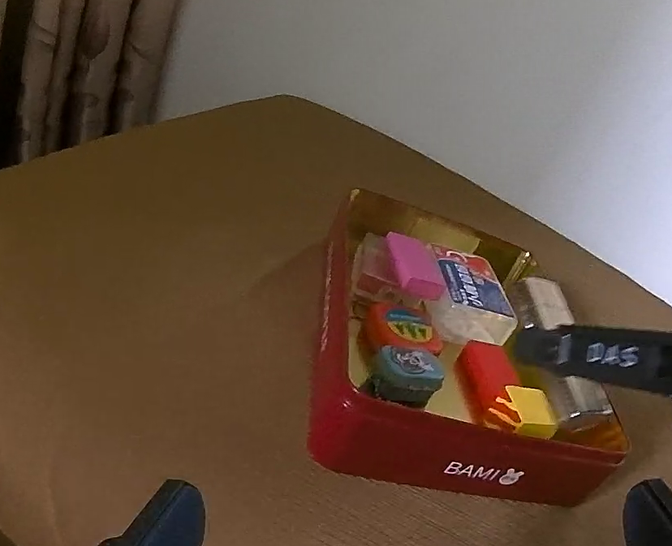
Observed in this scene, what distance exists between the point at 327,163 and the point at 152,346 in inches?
14.07

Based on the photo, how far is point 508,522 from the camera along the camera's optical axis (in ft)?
0.84

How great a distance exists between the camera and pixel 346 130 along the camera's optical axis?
708 mm

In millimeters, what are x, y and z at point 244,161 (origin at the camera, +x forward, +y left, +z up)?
(526, 99, 120)

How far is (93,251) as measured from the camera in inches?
13.38

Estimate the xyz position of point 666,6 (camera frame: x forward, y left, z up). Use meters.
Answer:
(0.490, -0.411, 0.377)

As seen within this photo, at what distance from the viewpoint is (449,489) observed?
0.26 metres

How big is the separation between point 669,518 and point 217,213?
0.40 meters

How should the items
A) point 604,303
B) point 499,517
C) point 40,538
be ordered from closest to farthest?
point 40,538
point 499,517
point 604,303

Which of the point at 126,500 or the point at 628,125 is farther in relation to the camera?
the point at 628,125

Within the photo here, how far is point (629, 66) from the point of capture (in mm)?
546

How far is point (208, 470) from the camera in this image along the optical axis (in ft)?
0.77

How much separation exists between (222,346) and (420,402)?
0.13m

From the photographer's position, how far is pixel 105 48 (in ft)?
2.47

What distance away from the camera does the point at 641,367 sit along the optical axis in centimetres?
13.3

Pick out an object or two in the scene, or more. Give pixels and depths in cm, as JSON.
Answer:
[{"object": "red tin", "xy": [458, 466], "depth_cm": 24.7}]

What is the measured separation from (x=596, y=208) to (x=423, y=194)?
25.6 cm
